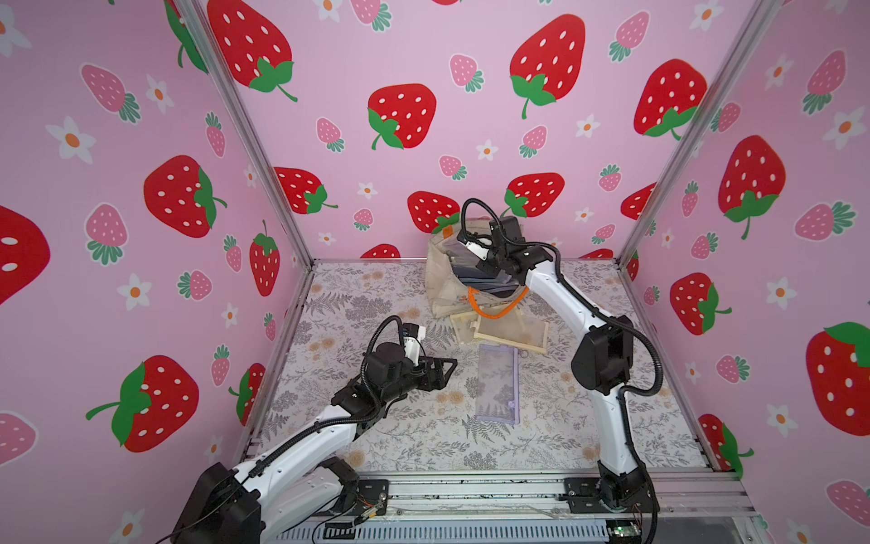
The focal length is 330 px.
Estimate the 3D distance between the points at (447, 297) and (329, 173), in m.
0.519
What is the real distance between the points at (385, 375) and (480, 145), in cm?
69.5
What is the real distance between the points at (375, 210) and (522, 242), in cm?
57.1
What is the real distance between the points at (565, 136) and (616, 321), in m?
0.605
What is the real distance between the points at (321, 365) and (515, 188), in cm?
80.9
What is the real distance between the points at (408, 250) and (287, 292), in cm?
46.3
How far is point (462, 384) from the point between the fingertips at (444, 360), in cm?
16.8
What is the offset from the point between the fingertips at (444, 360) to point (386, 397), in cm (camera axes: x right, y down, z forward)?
-11.2, 4.2, -15.1
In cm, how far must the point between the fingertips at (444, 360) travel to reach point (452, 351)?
20.3
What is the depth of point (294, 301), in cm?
118.3
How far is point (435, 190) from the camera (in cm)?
106.2
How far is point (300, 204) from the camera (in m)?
1.078
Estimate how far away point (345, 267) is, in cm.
122.2
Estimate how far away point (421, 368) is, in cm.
70.9
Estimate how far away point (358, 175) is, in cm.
101.7
